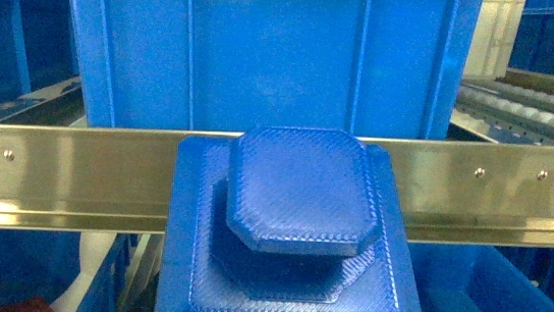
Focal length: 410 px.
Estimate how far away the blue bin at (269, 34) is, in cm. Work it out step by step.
Actual size ≈ 30.6 cm
Edges: (75, 32), (470, 37)
Apparent size = sqrt((470 - 75)^2 + (37 - 32)^2) = 395 px
Distance from the camera = focal length * actual size / apparent size = 410 * 30.6 / 395 = 31.8 cm
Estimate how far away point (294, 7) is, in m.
0.305
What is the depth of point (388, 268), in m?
0.067
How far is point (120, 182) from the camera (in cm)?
33.4
